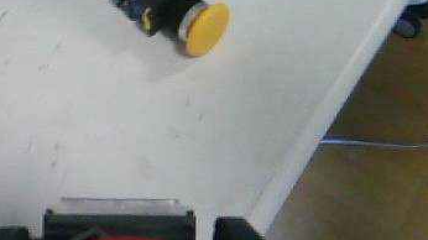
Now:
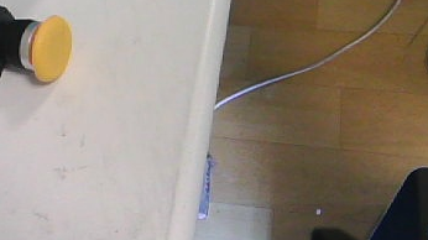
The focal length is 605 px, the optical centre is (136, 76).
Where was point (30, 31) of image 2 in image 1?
[197, 8]
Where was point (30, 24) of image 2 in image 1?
[198, 2]
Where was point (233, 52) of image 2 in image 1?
hidden
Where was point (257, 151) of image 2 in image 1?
[318, 201]
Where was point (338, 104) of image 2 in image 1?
[415, 192]
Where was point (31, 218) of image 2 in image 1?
[137, 159]
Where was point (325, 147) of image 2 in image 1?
[385, 226]
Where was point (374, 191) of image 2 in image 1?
out of view
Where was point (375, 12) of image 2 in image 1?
out of view
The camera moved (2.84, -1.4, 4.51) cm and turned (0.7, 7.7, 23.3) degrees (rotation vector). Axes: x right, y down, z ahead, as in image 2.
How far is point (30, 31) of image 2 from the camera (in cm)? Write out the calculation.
In image 1: (197, 8)
Lens distortion: small
Corrected for the turn = (197, 8) rotated by (-0.7, -7.7, -23.3) degrees = (87, 13)
Disparity in x = 87 - 30 = 57 px
Pixels from centre = 87 - 136 = -49 px
Depth = (focal length · move right - pixels from centre · move ahead) / disparity = (605 · 2.84 - (-49) · 4.51) / 57 = (1718.2 - (-220.99)) / 57 = 1939.19 / 57 = 34.0 cm
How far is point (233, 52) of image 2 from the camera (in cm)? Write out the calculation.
In image 1: hidden, so can't triangulate
Depth by eye ≈ 117.2 cm
